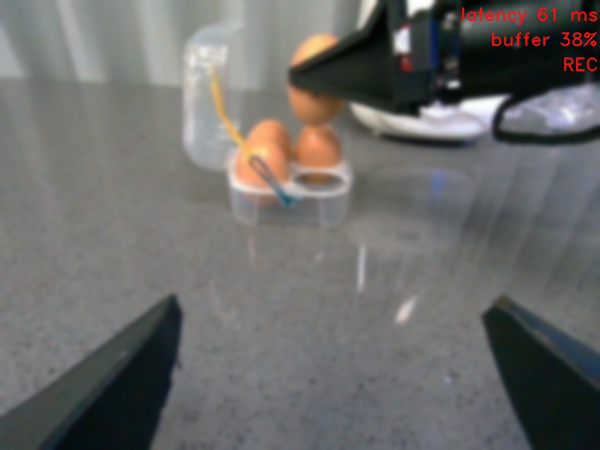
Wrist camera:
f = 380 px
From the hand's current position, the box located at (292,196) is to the left.
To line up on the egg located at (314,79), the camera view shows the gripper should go up.
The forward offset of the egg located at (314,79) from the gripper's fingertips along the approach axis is 17.8 cm.
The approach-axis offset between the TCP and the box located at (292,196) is 17.7 cm.
